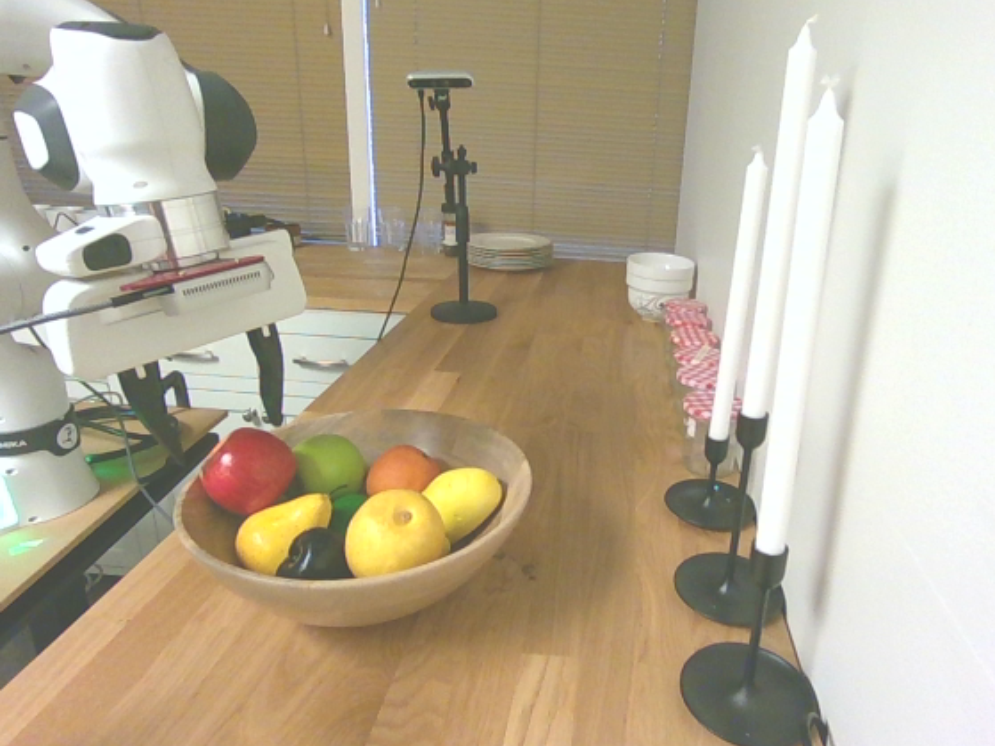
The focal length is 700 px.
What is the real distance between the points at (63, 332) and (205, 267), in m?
0.108
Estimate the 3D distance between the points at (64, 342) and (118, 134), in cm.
15.6
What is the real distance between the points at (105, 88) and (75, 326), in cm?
17.2
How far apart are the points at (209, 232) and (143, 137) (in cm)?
8.0
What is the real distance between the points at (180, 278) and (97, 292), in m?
0.058
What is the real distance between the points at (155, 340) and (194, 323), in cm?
3.3
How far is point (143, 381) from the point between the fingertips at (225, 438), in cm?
9.5
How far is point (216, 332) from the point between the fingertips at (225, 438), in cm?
10.4
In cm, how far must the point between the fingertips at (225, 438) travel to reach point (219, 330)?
10.5
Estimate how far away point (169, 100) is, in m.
0.516
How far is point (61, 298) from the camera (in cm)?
50.0
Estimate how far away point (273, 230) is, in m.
0.634
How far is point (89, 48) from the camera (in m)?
0.487
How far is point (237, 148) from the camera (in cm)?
64.0
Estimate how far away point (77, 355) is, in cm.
51.3
